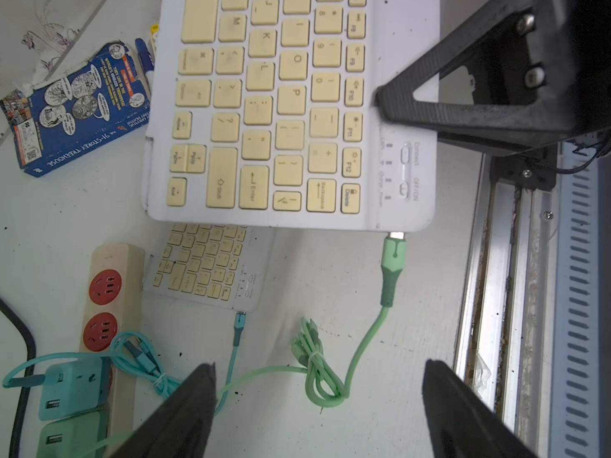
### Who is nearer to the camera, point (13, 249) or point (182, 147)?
Point (182, 147) is nearer the lens.

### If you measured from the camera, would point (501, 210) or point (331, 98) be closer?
Point (331, 98) is closer.

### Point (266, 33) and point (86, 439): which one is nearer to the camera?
Point (266, 33), I think.

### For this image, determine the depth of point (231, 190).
5.5 in from the camera.

